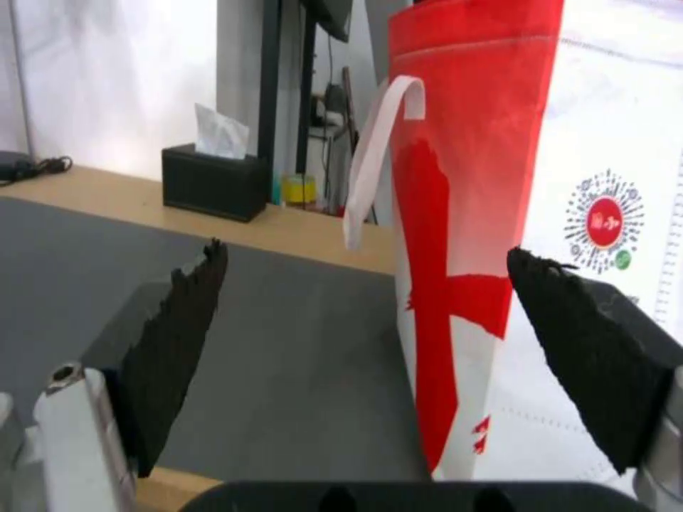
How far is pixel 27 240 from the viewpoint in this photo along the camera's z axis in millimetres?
546

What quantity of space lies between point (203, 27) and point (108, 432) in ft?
3.031

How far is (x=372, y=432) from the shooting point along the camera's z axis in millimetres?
341

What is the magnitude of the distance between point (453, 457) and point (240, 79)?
0.944 m

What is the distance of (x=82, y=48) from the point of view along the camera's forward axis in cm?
87.5

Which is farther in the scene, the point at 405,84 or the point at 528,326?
the point at 405,84

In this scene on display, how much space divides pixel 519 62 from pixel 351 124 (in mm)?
2681

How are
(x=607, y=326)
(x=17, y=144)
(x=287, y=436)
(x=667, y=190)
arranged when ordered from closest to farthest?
(x=607, y=326), (x=667, y=190), (x=287, y=436), (x=17, y=144)

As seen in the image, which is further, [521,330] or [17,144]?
[17,144]

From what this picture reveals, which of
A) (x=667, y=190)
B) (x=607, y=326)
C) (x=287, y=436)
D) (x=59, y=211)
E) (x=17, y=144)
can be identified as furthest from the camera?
(x=17, y=144)

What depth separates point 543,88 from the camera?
0.633 feet

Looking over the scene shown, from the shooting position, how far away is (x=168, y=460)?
28.9 centimetres

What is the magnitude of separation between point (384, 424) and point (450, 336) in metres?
0.141

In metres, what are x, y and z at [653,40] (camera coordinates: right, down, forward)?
(0.175, -0.090, 0.191)

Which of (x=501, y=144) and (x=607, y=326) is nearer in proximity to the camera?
(x=607, y=326)

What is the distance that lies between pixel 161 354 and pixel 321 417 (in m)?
0.285

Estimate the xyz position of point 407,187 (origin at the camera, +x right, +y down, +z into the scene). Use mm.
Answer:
(54, -42, 281)

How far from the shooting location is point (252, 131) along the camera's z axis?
1.088 m

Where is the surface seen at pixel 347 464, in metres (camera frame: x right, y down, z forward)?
(0.006, 0.140, 0.308)

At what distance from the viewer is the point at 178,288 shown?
9.1 centimetres

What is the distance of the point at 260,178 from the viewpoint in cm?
79.4

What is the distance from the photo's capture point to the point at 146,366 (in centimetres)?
7.7

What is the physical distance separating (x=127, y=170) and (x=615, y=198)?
105.2 cm
